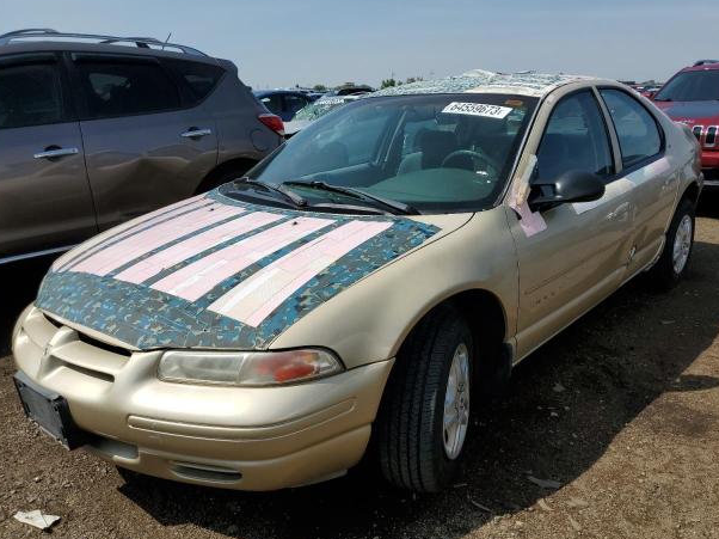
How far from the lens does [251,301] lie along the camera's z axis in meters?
2.02

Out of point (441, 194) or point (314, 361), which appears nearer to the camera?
point (314, 361)

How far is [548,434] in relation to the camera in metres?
2.78

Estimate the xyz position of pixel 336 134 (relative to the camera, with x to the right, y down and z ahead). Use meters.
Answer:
(-0.12, -0.72, 3.42)

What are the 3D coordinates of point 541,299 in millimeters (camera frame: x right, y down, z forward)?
(797, 131, 2781)

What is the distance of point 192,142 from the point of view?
481 centimetres

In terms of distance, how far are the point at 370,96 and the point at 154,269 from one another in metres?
1.85

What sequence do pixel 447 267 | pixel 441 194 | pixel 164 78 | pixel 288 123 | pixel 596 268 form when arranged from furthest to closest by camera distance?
pixel 288 123 > pixel 164 78 > pixel 596 268 > pixel 441 194 > pixel 447 267

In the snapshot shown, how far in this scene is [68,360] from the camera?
212 centimetres

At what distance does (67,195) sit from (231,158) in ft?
4.17

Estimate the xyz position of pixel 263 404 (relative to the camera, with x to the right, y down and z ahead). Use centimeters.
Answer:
(-28, 39, 184)

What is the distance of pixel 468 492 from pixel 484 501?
0.23 ft

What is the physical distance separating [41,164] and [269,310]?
2869mm

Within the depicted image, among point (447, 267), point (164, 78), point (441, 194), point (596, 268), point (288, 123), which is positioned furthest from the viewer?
point (288, 123)

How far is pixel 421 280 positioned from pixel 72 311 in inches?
48.0

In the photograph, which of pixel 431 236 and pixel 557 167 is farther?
pixel 557 167

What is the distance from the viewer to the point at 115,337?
2.04 m

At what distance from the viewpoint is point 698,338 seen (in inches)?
148

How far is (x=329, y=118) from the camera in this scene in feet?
11.9

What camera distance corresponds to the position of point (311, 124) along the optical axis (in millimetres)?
3652

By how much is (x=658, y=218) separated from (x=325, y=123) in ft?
6.91

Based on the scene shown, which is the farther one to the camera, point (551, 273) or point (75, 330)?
point (551, 273)

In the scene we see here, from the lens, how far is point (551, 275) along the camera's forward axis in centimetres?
280
